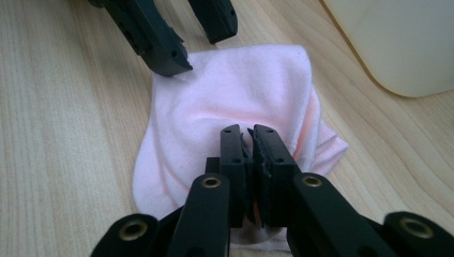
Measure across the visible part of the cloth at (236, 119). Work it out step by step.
Real size: about 8.2 cm
Opposite edges: (141, 144), (317, 98)
Apparent size = sqrt((317 - 141)^2 + (144 - 98)^2) = 182 px
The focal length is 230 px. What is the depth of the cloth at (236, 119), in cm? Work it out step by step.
Distance = focal length * real size / apparent size = 230 * 8.2 / 182 = 10.4 cm
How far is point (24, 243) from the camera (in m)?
0.093
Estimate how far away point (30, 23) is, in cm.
13.9
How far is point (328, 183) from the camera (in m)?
0.066
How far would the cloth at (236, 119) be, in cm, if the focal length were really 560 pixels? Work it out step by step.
Distance = focal length * real size / apparent size = 560 * 8.2 / 182 = 25.2 cm
